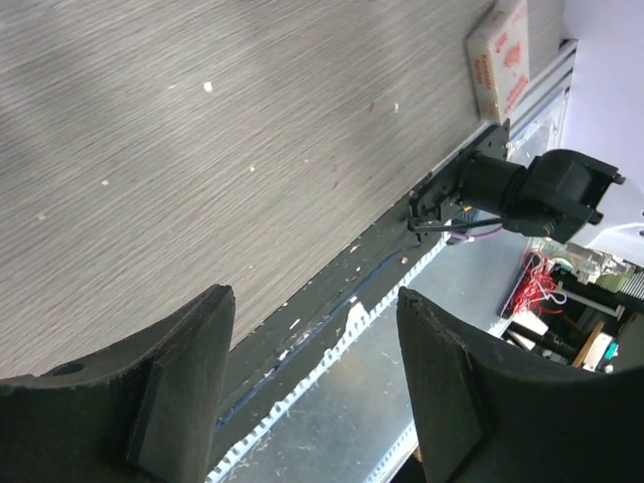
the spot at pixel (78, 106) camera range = 19.2 cm
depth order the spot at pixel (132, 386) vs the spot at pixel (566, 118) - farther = The spot at pixel (566, 118)
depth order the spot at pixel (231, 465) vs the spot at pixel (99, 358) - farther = The spot at pixel (231, 465)
